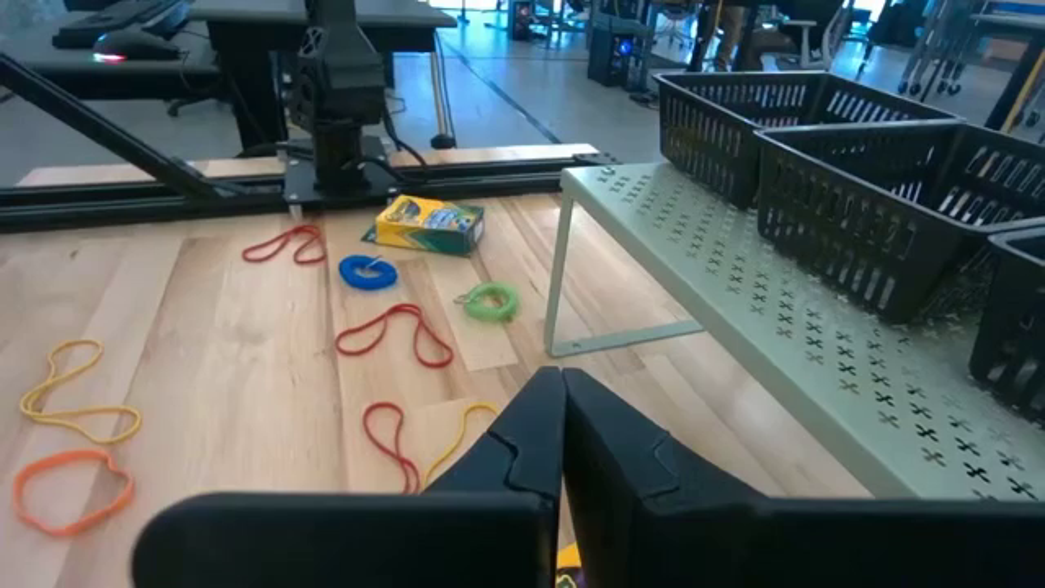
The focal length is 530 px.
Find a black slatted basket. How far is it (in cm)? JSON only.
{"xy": [1006, 365], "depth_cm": 17.6}
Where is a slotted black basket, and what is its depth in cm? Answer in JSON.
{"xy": [840, 103], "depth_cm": 37.5}
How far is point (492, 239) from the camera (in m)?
0.579
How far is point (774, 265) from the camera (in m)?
0.256
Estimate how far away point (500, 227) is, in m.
0.603
